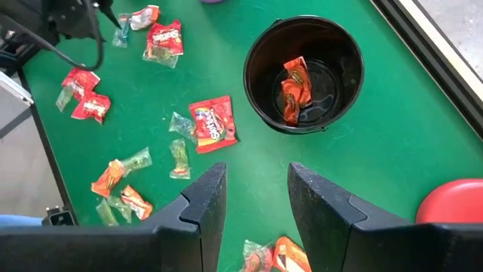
Would a gripper entering from the left border of the photo reach the orange-red candy packet at column 139, row 206 sooner than one entering from the right border? yes
Should a stitched panorama frame go on the right or left edge to reveal more space on the side of the gripper opposite the red packet at column 212, row 113? right
Which direction, left or right, must x grow across the image so that the orange-red candy packet at column 139, row 206 gets a smaller x than the black cup? right
Suppose a grasp at the current spot misses the black cup. Seen from the camera, which side of the black cup did the empty grasp land on, right or left? left
If objects were handed over in order from the top of the image to the bottom, which of the red packet at column 212, row 113 or the orange-red candy packet at column 139, row 206 would be handed over first? the red packet
